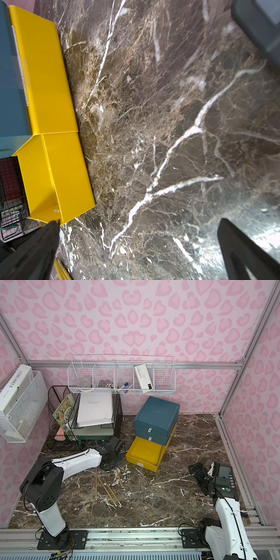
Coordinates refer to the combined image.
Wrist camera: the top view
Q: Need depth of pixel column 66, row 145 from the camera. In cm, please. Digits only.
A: 26.5
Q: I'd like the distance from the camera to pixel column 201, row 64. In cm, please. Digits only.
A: 14.5
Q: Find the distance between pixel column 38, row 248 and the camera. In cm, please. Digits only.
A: 7.5
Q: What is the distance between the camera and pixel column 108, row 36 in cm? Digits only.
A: 21.6
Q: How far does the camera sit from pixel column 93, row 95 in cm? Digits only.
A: 25.3
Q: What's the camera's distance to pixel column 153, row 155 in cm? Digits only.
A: 18.9
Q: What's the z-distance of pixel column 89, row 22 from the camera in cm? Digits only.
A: 24.1
